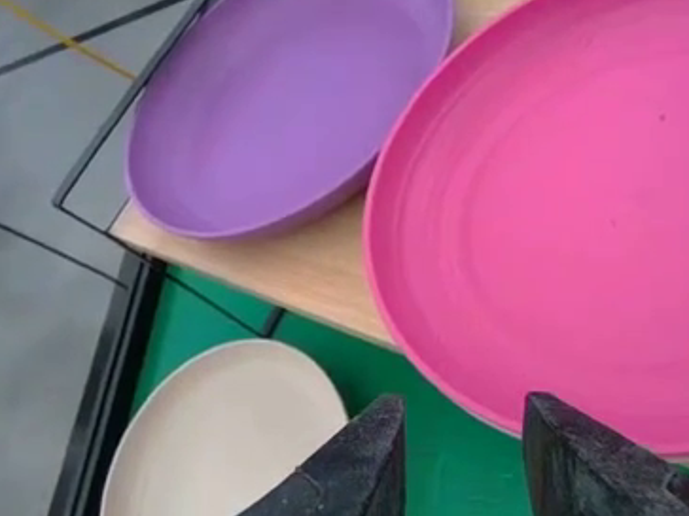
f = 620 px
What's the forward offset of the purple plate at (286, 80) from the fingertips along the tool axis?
About 0.280 m.

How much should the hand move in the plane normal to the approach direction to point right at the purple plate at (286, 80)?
Shift 0.083 m to the left and 0.066 m up.

